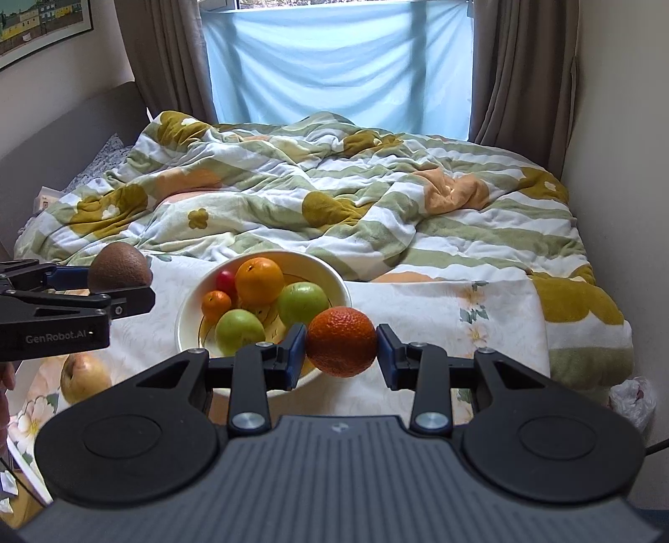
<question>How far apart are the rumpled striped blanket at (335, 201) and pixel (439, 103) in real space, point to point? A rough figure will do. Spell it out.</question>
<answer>eighty-eight centimetres</answer>
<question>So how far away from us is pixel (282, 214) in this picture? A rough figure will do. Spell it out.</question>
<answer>seventy-seven centimetres</answer>
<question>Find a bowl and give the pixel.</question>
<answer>(190, 301)</answer>
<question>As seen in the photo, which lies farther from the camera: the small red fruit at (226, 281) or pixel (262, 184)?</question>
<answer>pixel (262, 184)</answer>
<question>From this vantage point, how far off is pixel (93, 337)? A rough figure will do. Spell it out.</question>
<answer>eleven centimetres</answer>
